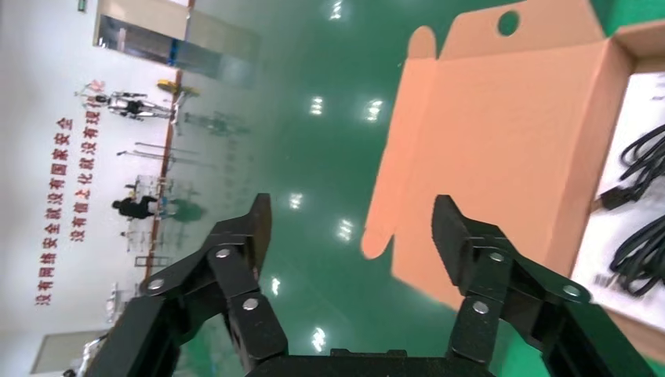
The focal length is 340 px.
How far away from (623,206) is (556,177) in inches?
2.07

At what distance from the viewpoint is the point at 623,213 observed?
0.889 feet

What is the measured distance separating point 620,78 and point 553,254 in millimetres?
153

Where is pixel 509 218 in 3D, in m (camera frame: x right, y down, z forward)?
(0.164, 0.024, 0.317)

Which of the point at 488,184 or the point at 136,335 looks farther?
the point at 488,184

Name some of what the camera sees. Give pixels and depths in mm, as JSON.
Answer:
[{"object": "lid", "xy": [502, 141], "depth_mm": 328}]

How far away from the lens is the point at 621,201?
0.271 meters

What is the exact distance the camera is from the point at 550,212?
11.38 inches

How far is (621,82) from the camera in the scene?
275 mm

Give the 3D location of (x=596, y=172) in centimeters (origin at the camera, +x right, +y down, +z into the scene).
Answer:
(22.1, -1.7, 28.4)

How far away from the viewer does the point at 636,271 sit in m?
0.260

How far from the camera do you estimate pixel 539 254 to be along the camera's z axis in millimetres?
293

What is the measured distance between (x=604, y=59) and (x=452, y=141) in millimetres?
145

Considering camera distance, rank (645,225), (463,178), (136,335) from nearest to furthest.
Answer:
(136,335) → (645,225) → (463,178)

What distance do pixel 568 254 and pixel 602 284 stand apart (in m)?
0.032

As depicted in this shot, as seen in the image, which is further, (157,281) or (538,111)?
(538,111)

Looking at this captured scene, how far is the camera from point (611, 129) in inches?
11.06

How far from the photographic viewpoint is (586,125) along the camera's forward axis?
27.5cm
